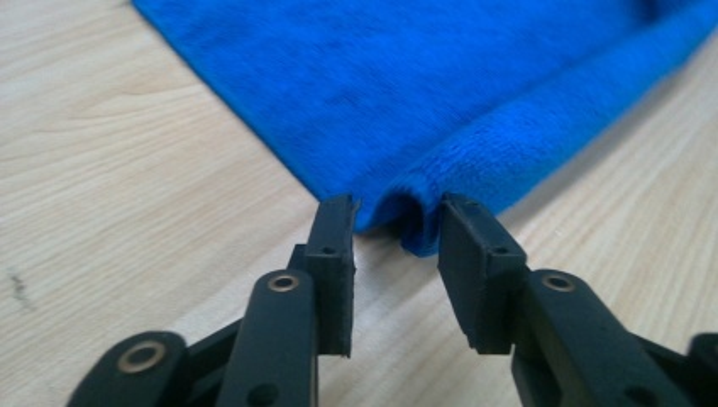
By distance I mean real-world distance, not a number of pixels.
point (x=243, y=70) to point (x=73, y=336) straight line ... 12.6 centimeters
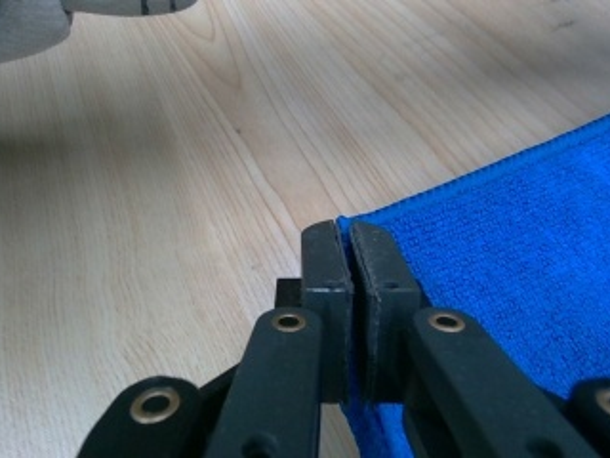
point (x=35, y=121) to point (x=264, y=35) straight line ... 11.6 centimeters
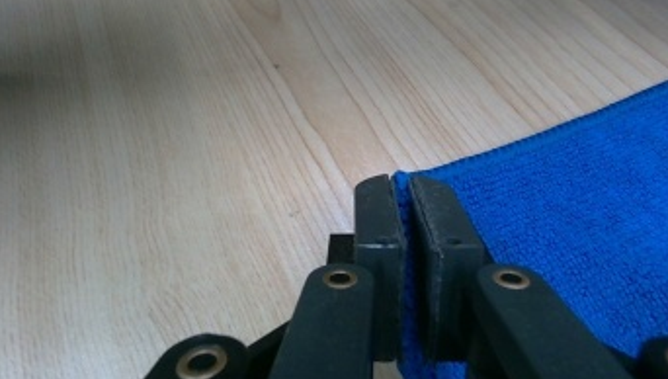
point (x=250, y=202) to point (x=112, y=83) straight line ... 8.1 centimeters
